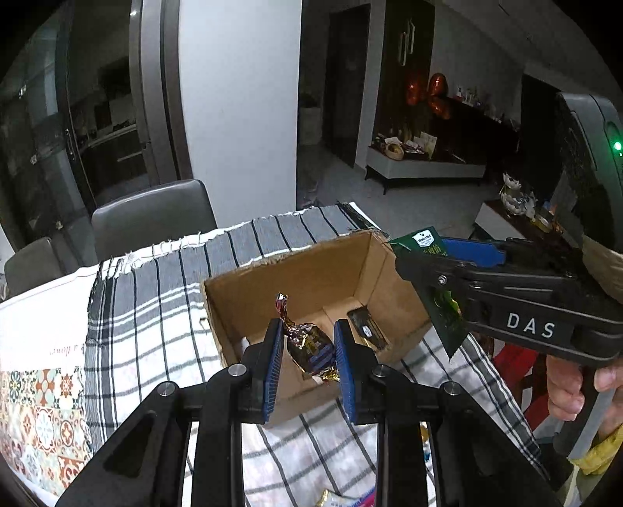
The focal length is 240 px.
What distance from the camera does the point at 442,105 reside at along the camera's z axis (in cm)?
178.9

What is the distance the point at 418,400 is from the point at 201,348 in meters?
0.358

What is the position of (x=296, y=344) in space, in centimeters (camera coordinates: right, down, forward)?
(-0.6, 4.0, 11.6)

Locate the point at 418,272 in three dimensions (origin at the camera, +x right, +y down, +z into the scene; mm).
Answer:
(64, 4, 130)

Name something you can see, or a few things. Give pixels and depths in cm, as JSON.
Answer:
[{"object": "cardboard box", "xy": [272, 285], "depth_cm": 29.3}, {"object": "foil candy", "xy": [309, 349], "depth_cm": 11.4}]

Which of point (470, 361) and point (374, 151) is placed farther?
point (374, 151)

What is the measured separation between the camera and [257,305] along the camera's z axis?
1.004 feet

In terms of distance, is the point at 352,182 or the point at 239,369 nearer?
the point at 239,369

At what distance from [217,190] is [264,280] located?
1.172 meters

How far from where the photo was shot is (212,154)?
109.9 cm

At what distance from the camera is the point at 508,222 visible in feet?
4.470

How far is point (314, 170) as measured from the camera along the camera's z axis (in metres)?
2.604

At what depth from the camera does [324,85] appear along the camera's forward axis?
267.6cm

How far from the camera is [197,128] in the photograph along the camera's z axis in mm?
966

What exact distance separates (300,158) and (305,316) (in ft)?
9.339

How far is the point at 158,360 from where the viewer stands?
0.314 meters

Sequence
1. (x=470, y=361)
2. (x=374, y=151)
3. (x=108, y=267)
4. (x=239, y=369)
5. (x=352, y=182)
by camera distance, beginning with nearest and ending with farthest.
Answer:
1. (x=239, y=369)
2. (x=470, y=361)
3. (x=108, y=267)
4. (x=374, y=151)
5. (x=352, y=182)

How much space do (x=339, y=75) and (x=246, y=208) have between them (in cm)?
236.1
